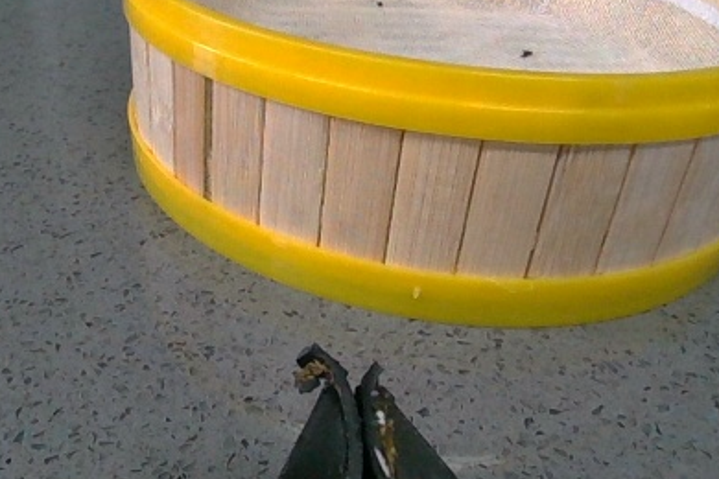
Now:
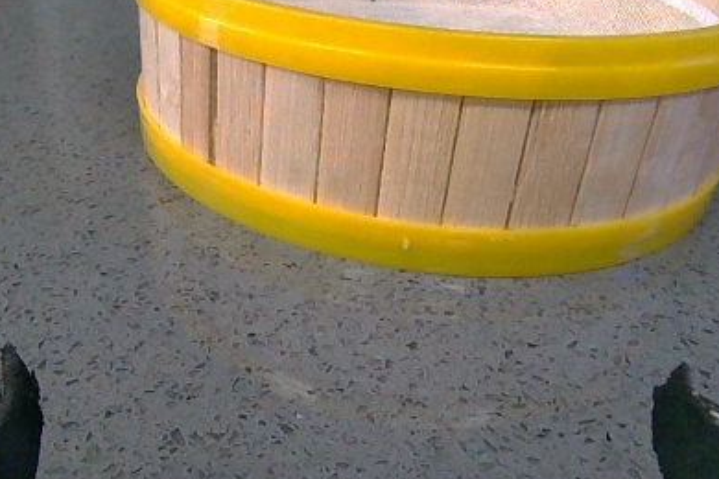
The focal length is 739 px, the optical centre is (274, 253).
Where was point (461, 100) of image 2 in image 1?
[481, 144]
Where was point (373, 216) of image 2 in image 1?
[381, 263]
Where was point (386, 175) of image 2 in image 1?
[396, 221]
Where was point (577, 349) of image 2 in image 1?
[603, 415]
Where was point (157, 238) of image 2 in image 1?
[148, 281]
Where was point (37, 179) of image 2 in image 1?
[20, 209]
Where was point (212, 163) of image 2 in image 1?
[208, 197]
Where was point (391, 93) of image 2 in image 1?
[403, 134]
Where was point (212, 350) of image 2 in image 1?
[206, 419]
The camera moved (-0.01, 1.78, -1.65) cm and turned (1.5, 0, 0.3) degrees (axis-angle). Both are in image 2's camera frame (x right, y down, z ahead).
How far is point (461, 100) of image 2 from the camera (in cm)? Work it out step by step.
Same point in image 1: (481, 144)
Lens distortion: small
Corrected for the turn = (481, 144) rotated by (-1.5, 0, -0.3) degrees = (480, 163)
Disparity in y = 163 - 100 = 63 px
Pixels from centre = 163 - 253 = -90 px
Depth = (focal length · move down - pixels from centre · move ahead) / disparity = (739 · 1.78 - (-90) · (-1.65)) / 63 = (1315.42 - 148.5) / 63 = 1166.92 / 63 = 18.5 cm
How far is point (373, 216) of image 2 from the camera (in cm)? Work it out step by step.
Same point in image 1: (381, 263)
Lens distortion: small
Corrected for the turn = (381, 263) rotated by (-1.5, 0, -0.3) degrees = (381, 282)
Disparity in y = 282 - 216 = 66 px
Pixels from centre = 282 - 253 = 29 px
Depth = (focal length · move down - pixels from centre · move ahead) / disparity = (739 · 1.78 - 29 · (-1.65)) / 66 = (1315.42 - (-47.85)) / 66 = 1363.27 / 66 = 20.7 cm
